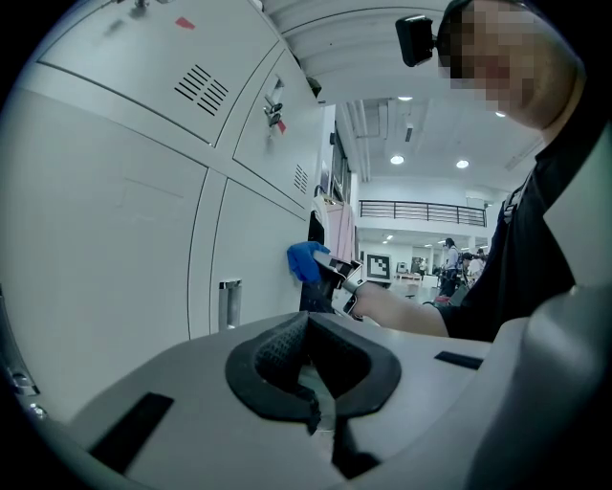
Determine whether the cloth at (306, 259) is positioned at a distance of less than 0.8 m from the camera.
=> Yes.
Estimate depth: pixel (295, 163). Measure in m.
=> The depth is 0.337 m.
I'd like the distance from the camera to pixel (230, 238). Measure in m.
=> Around 0.199 m.
How far does the camera sit from pixel (232, 291)? Measure in m.
=> It's 0.206 m away.
Find the depth of pixel (382, 186). Measure in m.
=> 4.788 m from the camera.
Which is the closer of the two, pixel (361, 278) or pixel (241, 205)?
=> Pixel (241, 205) is nearer the lens.
What's the depth to pixel (402, 248)? Measure in m.
=> I'd say 4.913 m.
